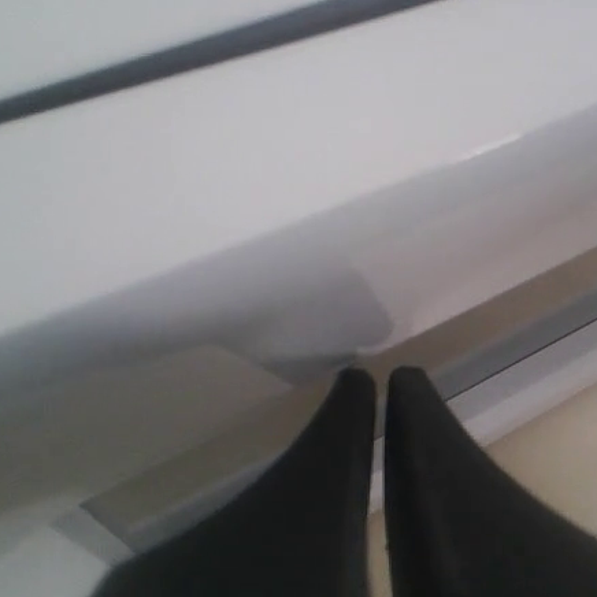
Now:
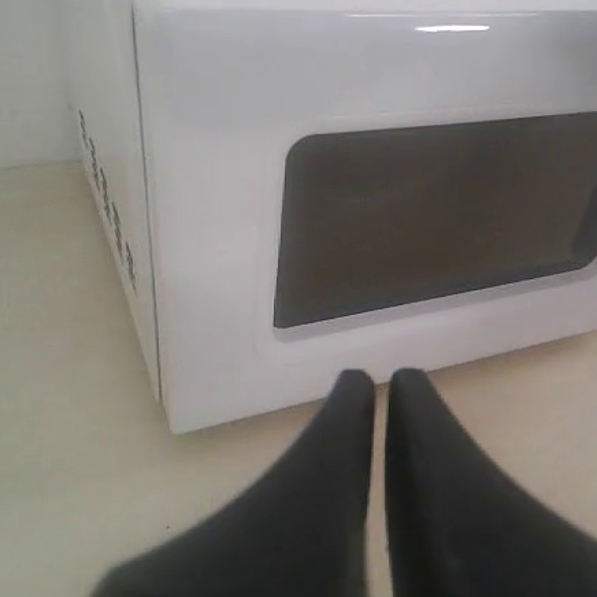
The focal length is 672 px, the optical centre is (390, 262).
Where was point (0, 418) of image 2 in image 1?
out of view
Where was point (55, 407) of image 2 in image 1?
out of view
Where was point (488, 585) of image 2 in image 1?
on the gripper
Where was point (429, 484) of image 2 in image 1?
on the gripper
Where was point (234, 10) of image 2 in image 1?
out of view
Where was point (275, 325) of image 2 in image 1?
hidden
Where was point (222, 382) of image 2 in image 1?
out of view
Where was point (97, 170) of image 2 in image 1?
out of view
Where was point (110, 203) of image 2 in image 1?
out of view
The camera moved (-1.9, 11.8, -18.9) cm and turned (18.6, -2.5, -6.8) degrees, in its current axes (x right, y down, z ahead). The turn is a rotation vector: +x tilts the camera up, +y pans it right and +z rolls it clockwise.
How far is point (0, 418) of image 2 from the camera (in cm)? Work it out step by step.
In image 1: out of view, so can't triangulate
Estimated depth ≈ 39.4 cm
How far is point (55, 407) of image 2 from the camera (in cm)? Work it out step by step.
In image 1: out of view, so can't triangulate
Estimated depth ≈ 40.4 cm
